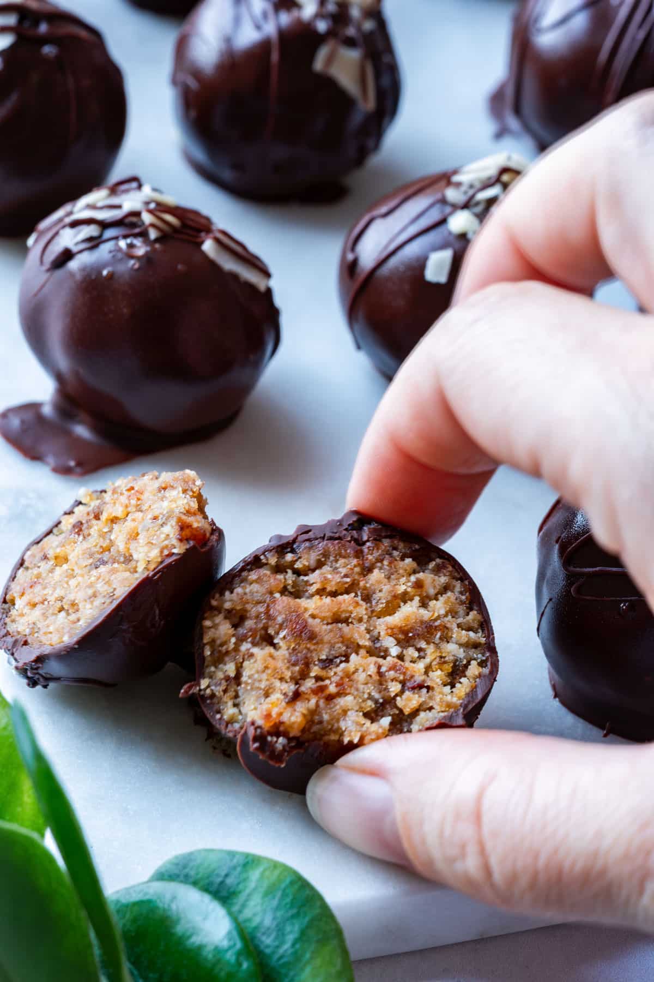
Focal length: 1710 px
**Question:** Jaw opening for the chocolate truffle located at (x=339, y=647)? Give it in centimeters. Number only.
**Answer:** 3.3

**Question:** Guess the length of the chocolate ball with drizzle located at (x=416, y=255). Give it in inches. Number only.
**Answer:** 1.3

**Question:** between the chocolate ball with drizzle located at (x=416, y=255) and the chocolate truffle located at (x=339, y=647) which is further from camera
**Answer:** chocolate ball with drizzle

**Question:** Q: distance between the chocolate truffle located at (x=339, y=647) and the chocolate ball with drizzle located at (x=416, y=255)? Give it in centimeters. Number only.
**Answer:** 6.6

